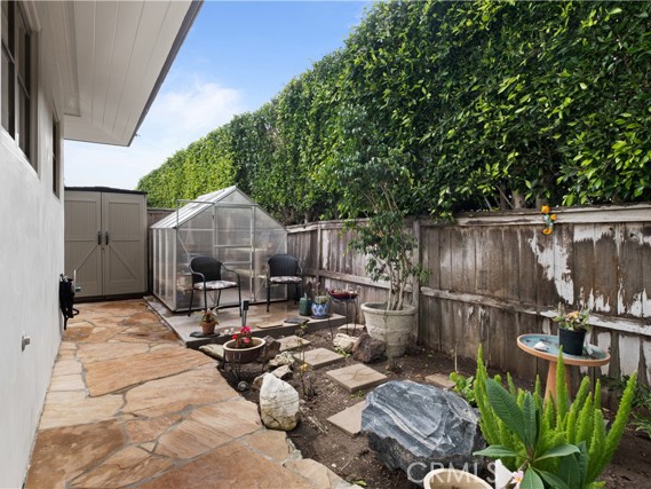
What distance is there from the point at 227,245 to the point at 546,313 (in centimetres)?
482

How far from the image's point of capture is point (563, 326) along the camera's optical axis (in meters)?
2.38

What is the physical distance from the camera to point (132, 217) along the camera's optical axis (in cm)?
765

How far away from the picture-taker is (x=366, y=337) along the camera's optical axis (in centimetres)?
398

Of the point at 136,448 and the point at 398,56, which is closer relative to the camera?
the point at 136,448

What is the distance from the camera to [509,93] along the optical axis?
3071 millimetres

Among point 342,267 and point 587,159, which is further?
point 342,267

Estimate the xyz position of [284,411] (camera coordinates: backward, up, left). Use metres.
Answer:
(-2.50, -1.19, 0.29)

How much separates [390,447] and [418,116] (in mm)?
3397

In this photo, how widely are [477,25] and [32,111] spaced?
390 centimetres

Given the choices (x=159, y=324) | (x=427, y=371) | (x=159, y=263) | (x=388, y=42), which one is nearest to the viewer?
(x=427, y=371)

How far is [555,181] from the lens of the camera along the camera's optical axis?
3.11 meters

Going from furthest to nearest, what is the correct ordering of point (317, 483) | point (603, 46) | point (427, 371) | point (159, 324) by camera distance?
point (159, 324) > point (427, 371) > point (603, 46) > point (317, 483)

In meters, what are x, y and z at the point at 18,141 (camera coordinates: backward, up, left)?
(-2.24, 0.64, 1.91)

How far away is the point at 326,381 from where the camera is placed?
339 cm

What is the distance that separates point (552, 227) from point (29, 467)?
400 centimetres

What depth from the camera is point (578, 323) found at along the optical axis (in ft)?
7.65

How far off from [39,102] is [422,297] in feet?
13.6

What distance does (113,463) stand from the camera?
6.87 ft

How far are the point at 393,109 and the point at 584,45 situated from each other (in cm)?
200

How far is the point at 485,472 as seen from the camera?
2.02 meters

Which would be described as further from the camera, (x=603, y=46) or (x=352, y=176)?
(x=352, y=176)

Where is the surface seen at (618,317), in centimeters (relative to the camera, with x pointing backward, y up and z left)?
(-260, -56, -223)
